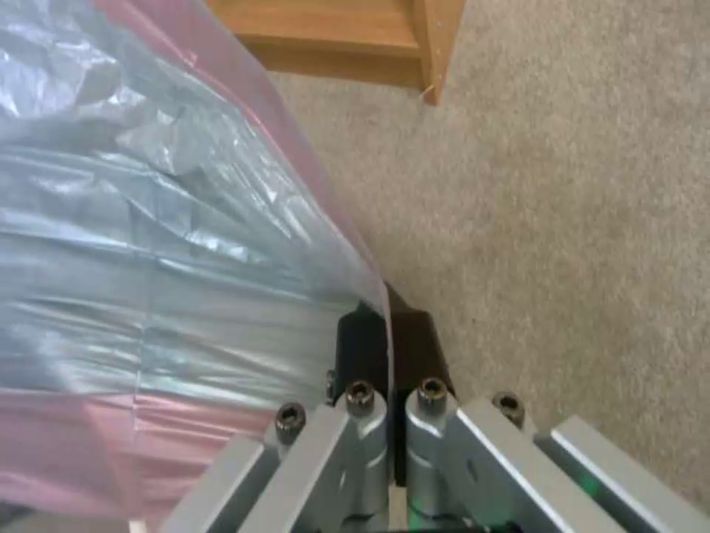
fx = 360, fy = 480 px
Prompt: What depth would a depth sensor at the camera report for the spot at pixel (518, 162) (mm)? Format: JSON
Response: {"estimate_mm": 395}

Prompt: Which sits closer to the camera, the spot at pixel (440, 197) or the spot at pixel (538, 346), in this frame? Format: JSON
Response: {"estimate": "spot at pixel (538, 346)"}

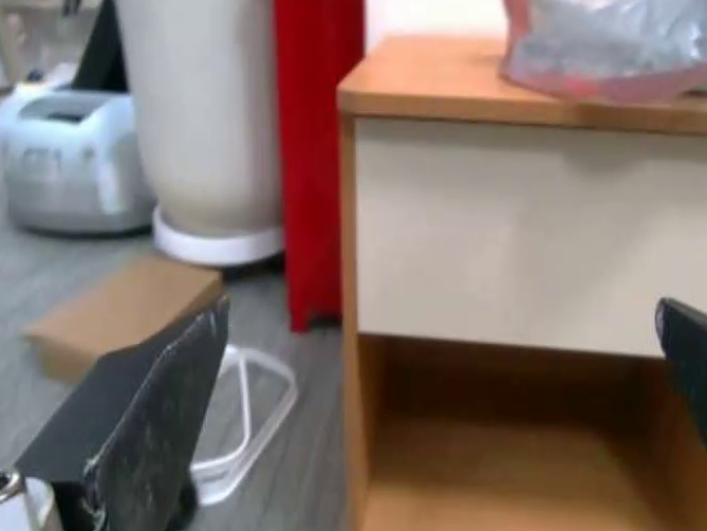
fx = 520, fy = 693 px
Prompt: What depth would a depth sensor at the camera report for the spot at pixel (452, 110) (mm)? Format: JSON
Response: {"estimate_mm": 383}

Prompt: Which sits closer to the camera, the spot at pixel (356, 241) or the spot at pixel (86, 92), in this frame? Format: JSON
Response: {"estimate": "spot at pixel (356, 241)"}

